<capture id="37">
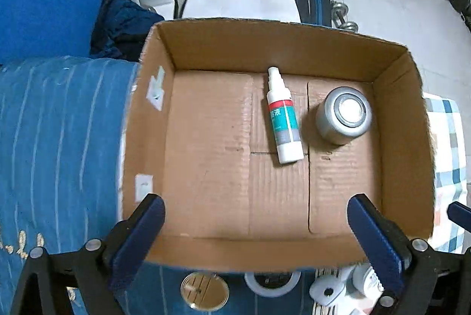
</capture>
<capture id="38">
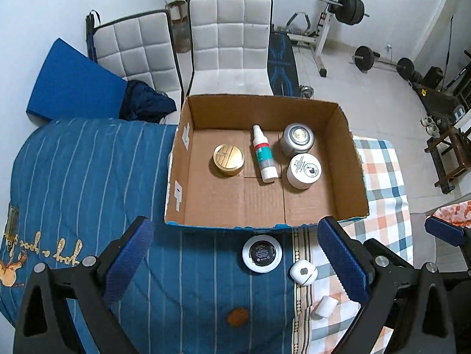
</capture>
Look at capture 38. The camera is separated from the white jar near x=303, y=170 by 401 millimetres.
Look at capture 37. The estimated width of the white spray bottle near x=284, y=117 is 34 millimetres.
